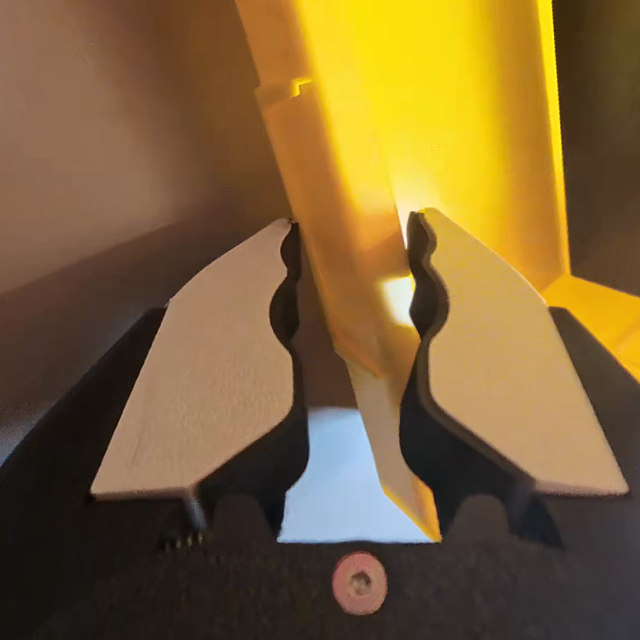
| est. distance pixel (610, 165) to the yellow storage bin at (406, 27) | 109 millimetres |
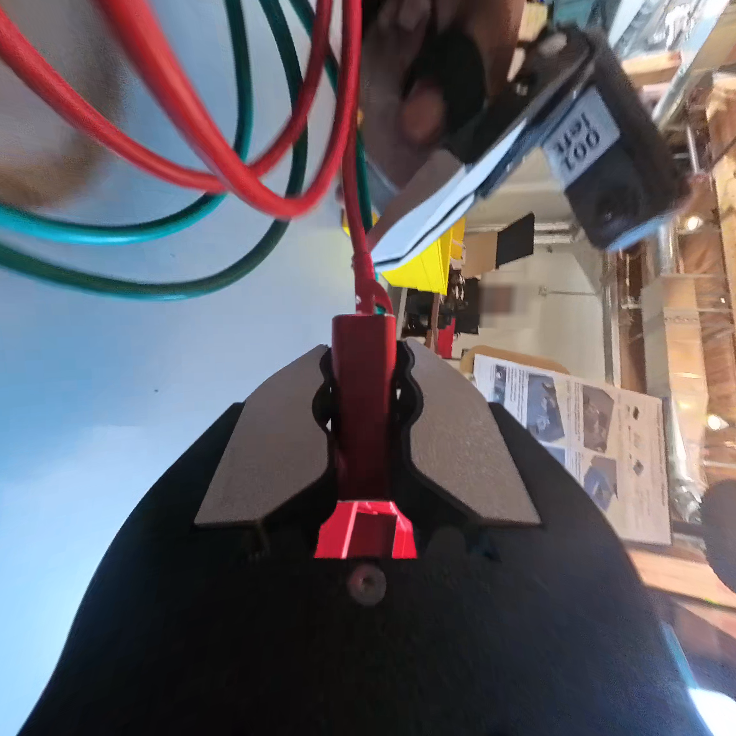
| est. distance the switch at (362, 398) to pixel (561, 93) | 166 millimetres |
